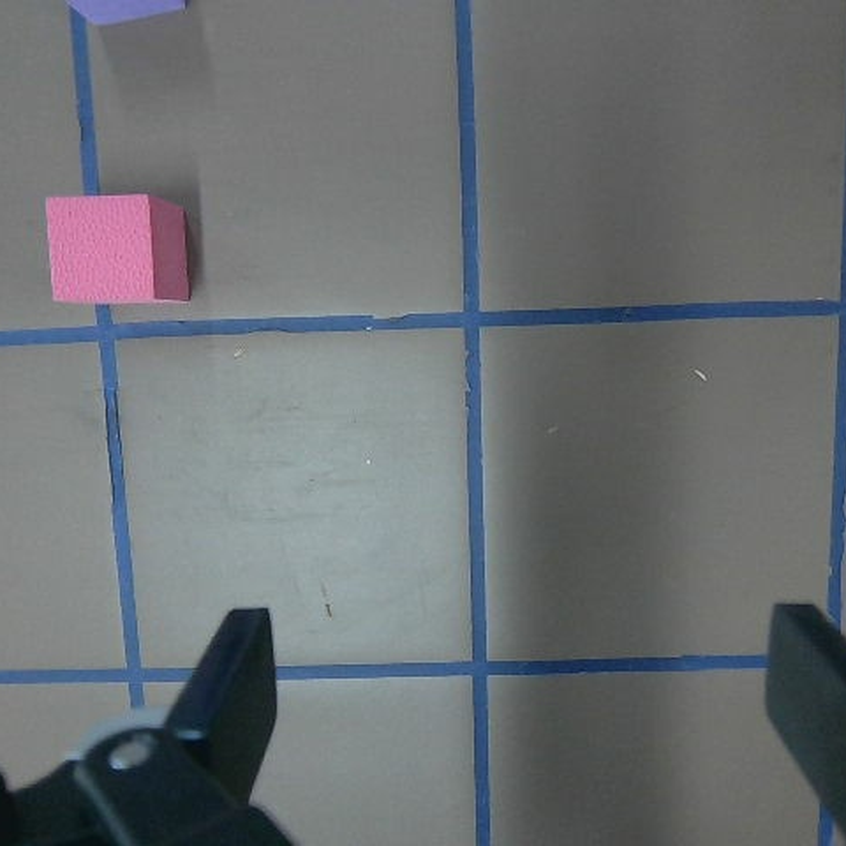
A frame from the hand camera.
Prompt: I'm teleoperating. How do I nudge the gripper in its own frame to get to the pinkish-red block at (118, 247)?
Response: Left by 21.3 cm, up by 7.1 cm, forward by 32.7 cm.

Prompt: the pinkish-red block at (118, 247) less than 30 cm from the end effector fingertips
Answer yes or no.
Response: No.

